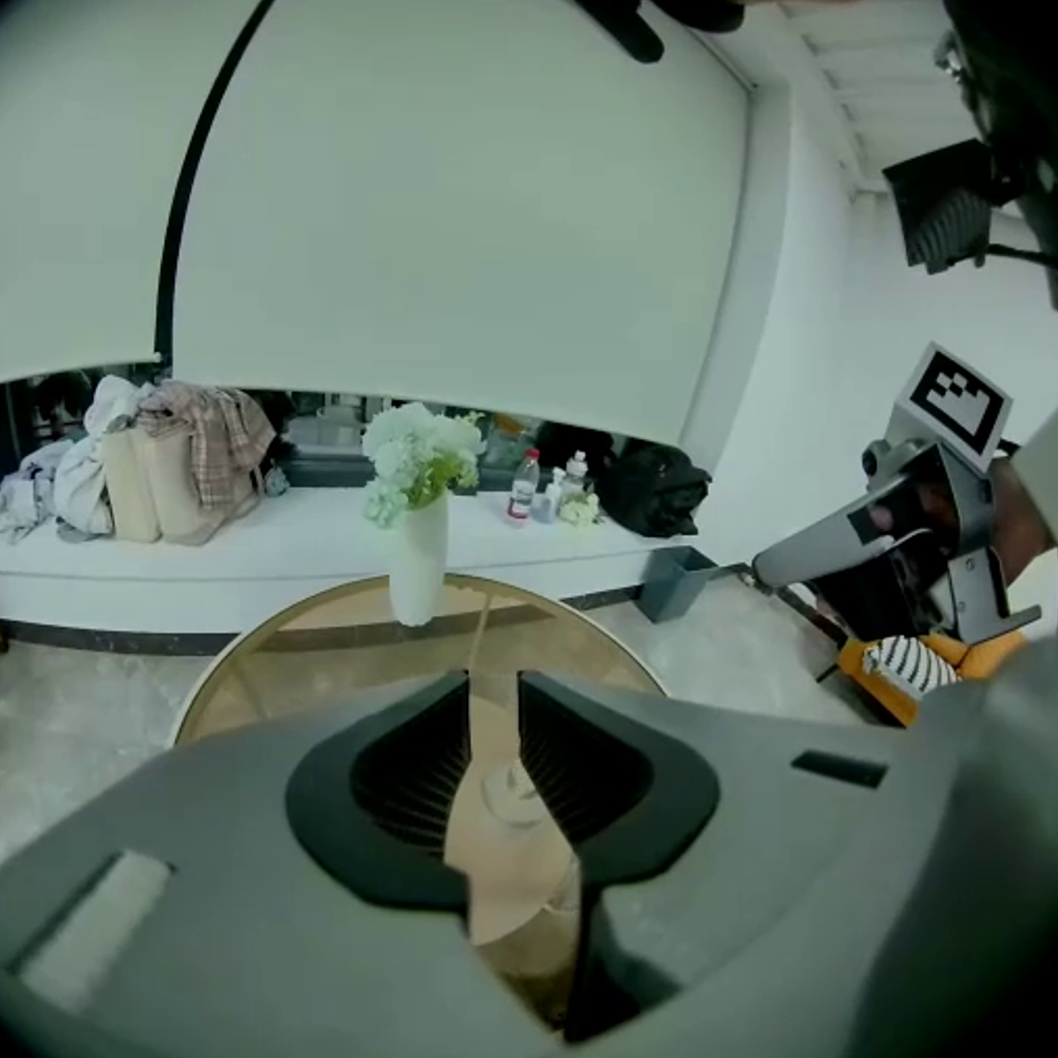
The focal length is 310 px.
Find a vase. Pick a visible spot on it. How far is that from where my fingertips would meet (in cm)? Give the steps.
Where the fingertips would meet: at (522, 665), depth ~ 11.0 cm
Vase: at (413, 563), depth ~ 37.0 cm
Ahead = object depth - fingertip depth = 37.0 - 11.0 = 26.0 cm
Right of the fingertips ~ -11.3 cm
Down from the fingertips ~ -0.3 cm
Distance = sqrt(ahead**2 + right**2 + down**2) = sqrt(26.0**2 + (-11.3)**2 + (-0.3)**2) = 28.4 cm
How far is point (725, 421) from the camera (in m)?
1.021
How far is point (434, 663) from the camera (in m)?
0.561
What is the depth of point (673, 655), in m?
1.035
